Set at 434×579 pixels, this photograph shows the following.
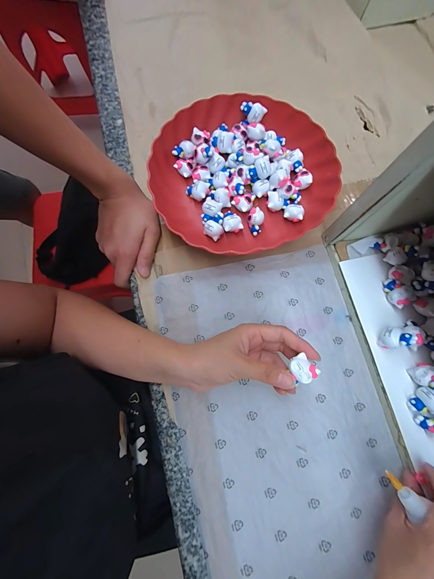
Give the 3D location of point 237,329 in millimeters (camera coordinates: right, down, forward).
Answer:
(21, 40, 244)

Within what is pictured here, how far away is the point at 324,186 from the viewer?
0.323 metres

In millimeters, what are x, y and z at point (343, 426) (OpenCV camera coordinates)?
(146, 157, 277)

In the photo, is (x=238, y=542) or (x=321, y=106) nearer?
(x=238, y=542)

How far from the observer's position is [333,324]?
305 mm

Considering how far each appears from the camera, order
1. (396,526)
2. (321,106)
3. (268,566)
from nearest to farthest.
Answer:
(396,526) → (268,566) → (321,106)

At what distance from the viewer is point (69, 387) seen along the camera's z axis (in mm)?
221

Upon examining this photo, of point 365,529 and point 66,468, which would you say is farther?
point 365,529

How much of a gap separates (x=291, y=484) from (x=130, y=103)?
58.1 centimetres

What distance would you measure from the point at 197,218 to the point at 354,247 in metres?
0.213

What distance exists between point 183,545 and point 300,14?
80.4cm

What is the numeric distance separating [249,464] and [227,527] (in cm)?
6.2

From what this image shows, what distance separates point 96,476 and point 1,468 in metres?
0.082

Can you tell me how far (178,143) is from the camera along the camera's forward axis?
1.127 feet

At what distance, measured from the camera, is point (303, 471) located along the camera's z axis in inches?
10.40

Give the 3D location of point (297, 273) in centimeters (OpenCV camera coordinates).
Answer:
(10.7, -2.2, 31.7)

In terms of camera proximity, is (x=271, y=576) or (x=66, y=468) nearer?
(x=66, y=468)

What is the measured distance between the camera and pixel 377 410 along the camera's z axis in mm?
285

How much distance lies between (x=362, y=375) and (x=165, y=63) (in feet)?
1.888

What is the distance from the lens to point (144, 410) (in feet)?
1.045

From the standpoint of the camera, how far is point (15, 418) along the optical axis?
6.72 inches

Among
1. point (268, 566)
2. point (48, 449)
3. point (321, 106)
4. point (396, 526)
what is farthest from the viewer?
point (321, 106)

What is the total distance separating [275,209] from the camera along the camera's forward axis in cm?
33.3
